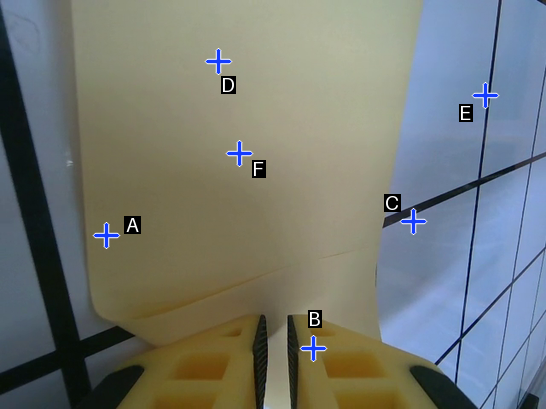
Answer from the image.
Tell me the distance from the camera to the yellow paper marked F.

3.1 in

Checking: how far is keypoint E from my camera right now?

6.7 in

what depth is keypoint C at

5.6 in

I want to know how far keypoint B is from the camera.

2.8 in

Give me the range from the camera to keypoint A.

2.5 in

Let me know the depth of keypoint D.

2.8 in

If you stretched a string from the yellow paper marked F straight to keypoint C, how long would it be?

3.7 in

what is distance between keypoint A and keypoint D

1.7 in

